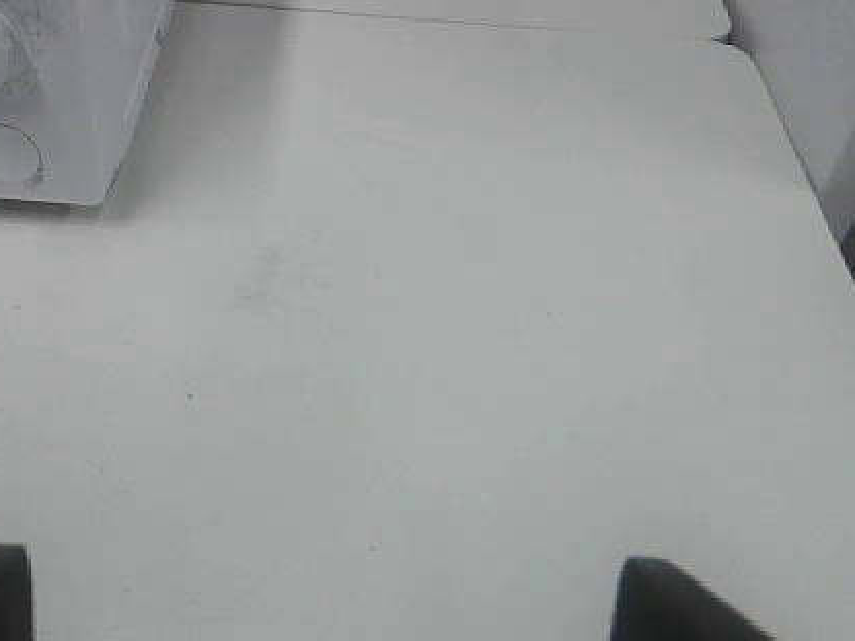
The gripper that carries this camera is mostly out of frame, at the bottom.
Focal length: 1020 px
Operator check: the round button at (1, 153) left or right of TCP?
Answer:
left
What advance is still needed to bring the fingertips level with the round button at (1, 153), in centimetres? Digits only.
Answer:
40.4
